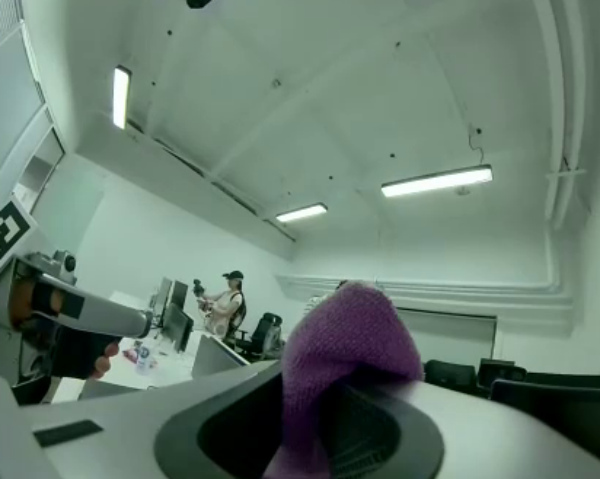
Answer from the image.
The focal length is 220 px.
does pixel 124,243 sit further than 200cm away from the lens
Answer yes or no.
yes
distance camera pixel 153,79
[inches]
approx. 100.2in
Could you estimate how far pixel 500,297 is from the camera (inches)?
approx. 90.5in
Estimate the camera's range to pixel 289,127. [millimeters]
approx. 2824mm
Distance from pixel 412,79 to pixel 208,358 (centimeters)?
approx. 272.0cm
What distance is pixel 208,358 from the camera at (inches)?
approx. 36.3in
